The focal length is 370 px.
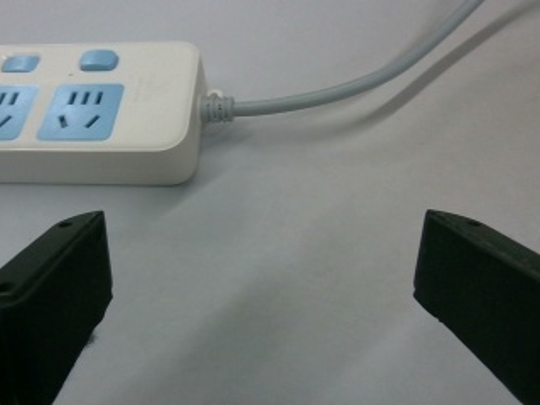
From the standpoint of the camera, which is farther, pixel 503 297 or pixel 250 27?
pixel 250 27

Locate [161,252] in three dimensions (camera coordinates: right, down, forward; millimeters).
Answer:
(-48, 22, 159)

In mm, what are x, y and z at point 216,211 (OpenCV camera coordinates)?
(-25, 4, 170)

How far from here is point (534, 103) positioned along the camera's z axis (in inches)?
8.06

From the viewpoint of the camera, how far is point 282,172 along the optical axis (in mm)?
181

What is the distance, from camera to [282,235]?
164 mm

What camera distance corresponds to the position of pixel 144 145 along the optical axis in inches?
5.99

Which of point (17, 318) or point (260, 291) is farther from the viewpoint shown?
point (260, 291)

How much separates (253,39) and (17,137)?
0.15 metres

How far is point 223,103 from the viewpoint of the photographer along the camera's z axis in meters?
0.18

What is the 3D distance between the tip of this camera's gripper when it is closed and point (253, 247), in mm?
49

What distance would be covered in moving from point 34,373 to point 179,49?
16.2cm

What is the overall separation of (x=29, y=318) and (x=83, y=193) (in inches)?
4.99

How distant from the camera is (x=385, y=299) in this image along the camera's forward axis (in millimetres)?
151

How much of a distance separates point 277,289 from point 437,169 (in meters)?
0.10

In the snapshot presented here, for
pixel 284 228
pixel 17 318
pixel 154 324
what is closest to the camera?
pixel 17 318

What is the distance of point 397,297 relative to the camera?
5.96 inches

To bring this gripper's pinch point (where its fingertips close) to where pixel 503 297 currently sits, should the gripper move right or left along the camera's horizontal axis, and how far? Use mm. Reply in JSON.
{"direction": "right", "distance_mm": 47}

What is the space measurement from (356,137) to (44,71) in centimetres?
16.1

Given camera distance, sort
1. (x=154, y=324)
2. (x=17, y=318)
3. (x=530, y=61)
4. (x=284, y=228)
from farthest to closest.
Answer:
1. (x=530, y=61)
2. (x=284, y=228)
3. (x=154, y=324)
4. (x=17, y=318)

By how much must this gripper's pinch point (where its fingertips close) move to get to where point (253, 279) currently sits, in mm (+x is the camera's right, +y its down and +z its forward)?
(-5, 25, 40)

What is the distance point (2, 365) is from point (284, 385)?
0.10 metres

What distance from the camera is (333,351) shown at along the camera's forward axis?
14.0 centimetres

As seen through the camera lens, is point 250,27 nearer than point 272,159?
No

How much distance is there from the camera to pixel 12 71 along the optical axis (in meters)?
0.17

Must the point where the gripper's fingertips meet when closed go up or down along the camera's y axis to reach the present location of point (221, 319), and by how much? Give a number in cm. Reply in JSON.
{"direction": "down", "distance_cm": 3.9}

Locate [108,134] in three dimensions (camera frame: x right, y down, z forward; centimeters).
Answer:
(-7.0, -3.0, 15.3)
